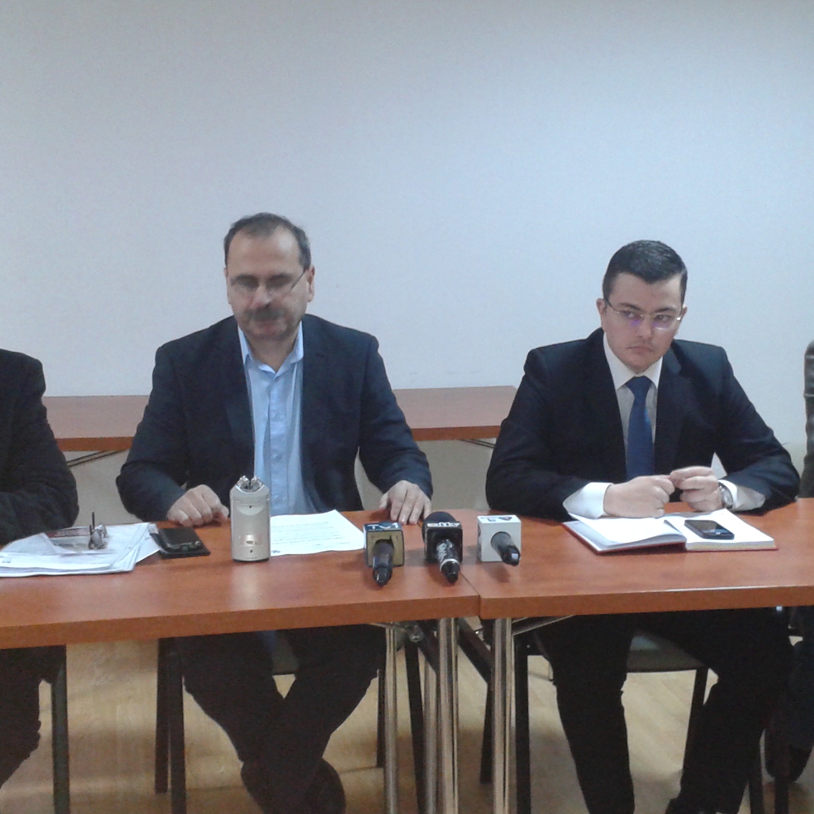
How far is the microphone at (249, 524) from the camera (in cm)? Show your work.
Edge pixels: (249, 476), (249, 561)
True size across the view: about 14.8 cm
Apparent size = 561 - 476 = 85 px
Focal length: about 1290 px
Distance from the camera = focal length * true size / apparent size = 1290 * 14.8 / 85 = 224.6 cm
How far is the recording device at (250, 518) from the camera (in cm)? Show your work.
Edge pixels: (248, 476), (249, 561)
True size across the view: about 14.9 cm
Apparent size = sqrt((249 - 248)^2 + (561 - 476)^2) = 85 px
Distance from the camera = focal length * true size / apparent size = 1290 * 14.9 / 85 = 226.1 cm
